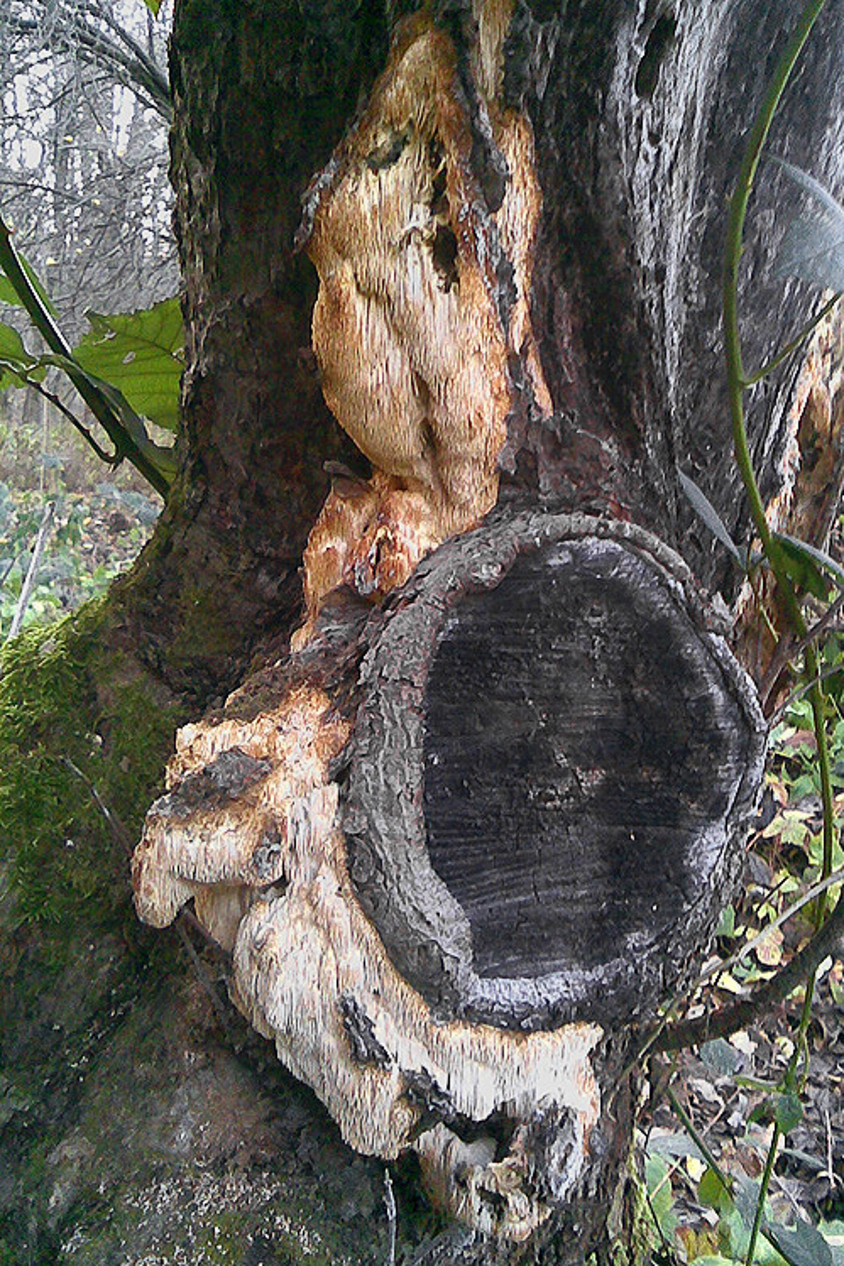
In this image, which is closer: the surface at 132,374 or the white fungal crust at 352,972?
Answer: the white fungal crust at 352,972
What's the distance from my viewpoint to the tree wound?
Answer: roughly 558 millimetres
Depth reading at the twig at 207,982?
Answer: roughly 598 millimetres
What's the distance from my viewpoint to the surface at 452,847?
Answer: roughly 534 millimetres
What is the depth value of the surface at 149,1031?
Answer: roughly 617 millimetres
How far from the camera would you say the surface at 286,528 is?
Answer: roughly 690 millimetres
